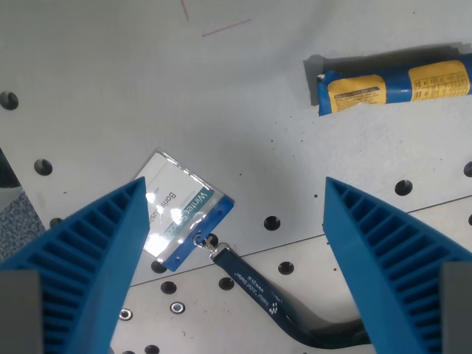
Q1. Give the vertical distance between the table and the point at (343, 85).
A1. 30 millimeters

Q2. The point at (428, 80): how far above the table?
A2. 31 millimeters

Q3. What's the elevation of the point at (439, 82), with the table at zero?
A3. 32 millimeters

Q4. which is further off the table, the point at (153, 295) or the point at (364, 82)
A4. the point at (364, 82)

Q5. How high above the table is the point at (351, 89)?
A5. 32 millimeters

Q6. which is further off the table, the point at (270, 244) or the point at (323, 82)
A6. the point at (323, 82)

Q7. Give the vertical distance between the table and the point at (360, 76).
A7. 21 millimeters

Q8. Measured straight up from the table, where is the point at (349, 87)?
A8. 31 millimeters

